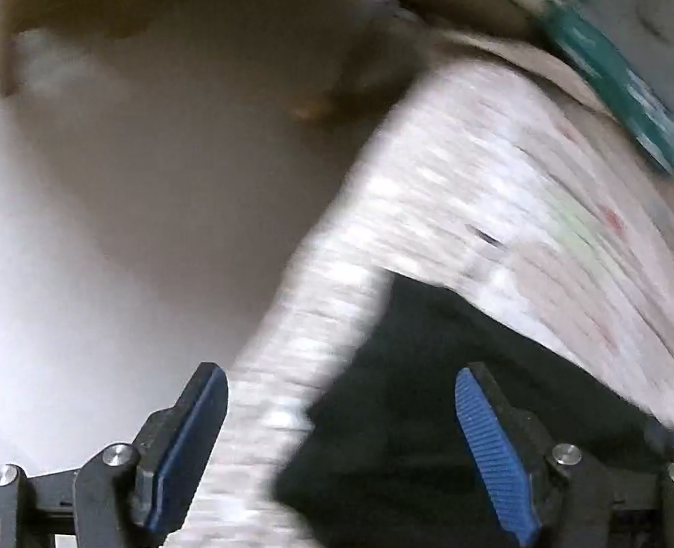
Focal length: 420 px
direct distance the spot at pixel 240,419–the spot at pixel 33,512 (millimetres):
134
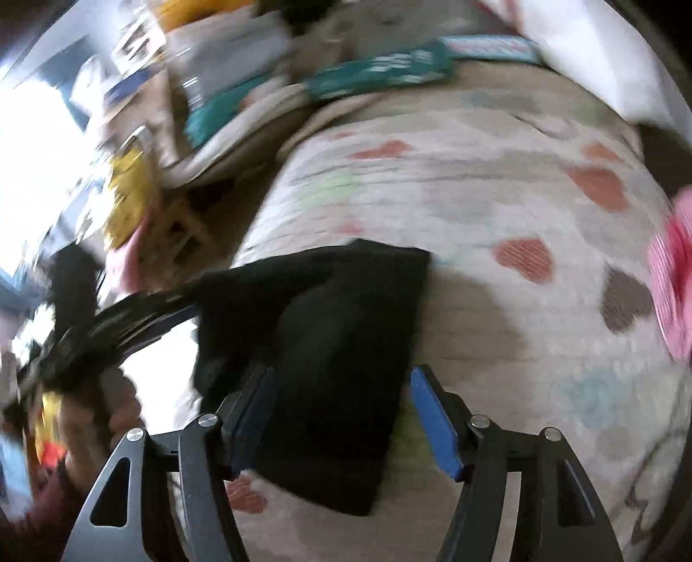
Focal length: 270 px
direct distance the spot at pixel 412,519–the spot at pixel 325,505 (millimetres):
63
